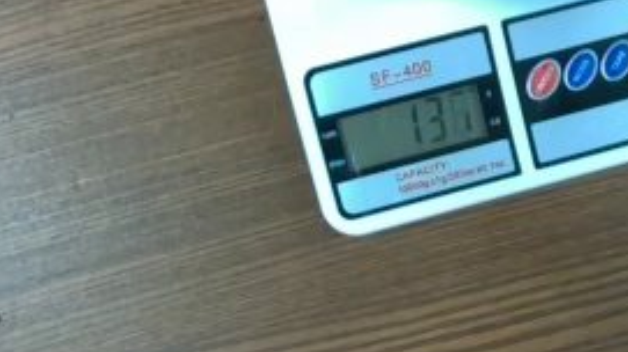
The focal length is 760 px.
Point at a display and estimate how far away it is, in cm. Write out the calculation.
Location: (429, 123)
Edge pixels: (346, 146), (480, 110)
Size in the image = √((480 - 346)² + (146 - 110)²) = 139 px
Physical size ≈ 5.0 cm
Depth = focal length × physical size / size in the image = 760 × 5.0 / 139 = 27.3 cm
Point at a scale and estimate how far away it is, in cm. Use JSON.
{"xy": [480, 89], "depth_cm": 27.2}
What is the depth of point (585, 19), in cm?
27.3
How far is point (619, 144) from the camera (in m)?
0.28
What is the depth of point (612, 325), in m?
0.29
